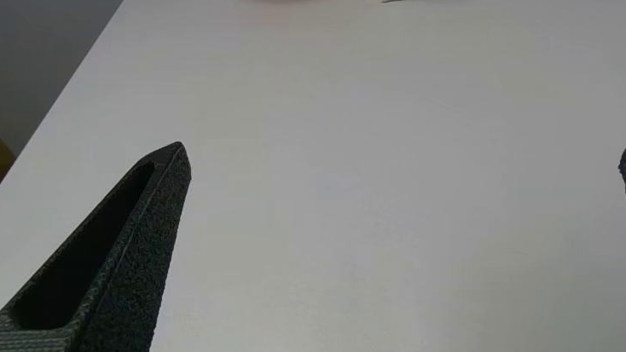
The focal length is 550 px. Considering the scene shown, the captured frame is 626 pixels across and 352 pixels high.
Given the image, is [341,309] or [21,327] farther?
[341,309]

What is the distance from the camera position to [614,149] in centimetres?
28.0

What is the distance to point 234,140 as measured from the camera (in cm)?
36.3

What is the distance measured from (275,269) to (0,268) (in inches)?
6.53

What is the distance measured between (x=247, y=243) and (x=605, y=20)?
0.283 m

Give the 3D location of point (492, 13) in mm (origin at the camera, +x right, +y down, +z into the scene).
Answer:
(135, -122, 400)

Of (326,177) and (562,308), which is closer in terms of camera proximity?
(562,308)

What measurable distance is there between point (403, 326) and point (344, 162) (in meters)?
0.114

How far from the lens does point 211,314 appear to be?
0.887ft

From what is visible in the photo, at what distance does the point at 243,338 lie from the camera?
0.841 feet

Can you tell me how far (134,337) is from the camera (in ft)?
0.301

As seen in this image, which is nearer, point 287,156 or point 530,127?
point 530,127

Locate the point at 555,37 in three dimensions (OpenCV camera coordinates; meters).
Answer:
(0.166, -0.094, 0.360)

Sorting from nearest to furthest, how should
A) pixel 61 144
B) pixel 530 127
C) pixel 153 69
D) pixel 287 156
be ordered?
pixel 530 127
pixel 287 156
pixel 61 144
pixel 153 69

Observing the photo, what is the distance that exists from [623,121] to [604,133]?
15 millimetres

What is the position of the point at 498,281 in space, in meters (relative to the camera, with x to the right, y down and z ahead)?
(0.085, 0.048, 0.243)

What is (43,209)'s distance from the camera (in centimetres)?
35.8

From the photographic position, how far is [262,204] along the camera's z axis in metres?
0.315

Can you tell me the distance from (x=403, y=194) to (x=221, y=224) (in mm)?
102

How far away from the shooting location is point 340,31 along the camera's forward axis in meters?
0.429

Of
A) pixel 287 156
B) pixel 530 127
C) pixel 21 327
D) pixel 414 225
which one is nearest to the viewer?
pixel 21 327

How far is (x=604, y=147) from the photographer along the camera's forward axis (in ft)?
0.928

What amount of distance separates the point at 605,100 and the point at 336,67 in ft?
0.593
